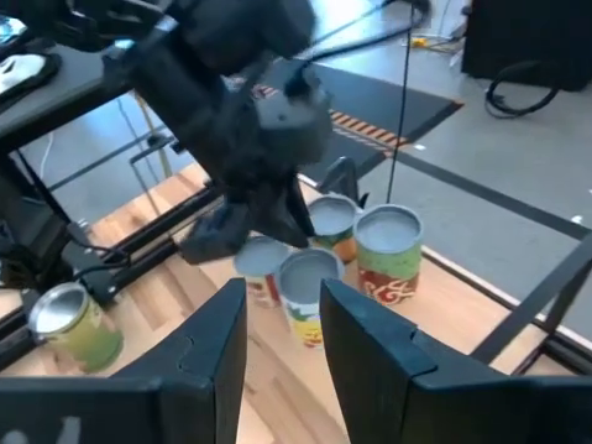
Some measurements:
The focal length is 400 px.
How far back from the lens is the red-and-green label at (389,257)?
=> 368 mm
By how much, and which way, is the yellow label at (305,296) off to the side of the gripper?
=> right 39 mm
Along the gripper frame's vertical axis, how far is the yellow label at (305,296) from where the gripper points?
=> down 130 mm
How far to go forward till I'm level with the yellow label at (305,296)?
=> 217 mm
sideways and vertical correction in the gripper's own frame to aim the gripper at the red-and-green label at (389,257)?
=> right 118 mm; down 102 mm
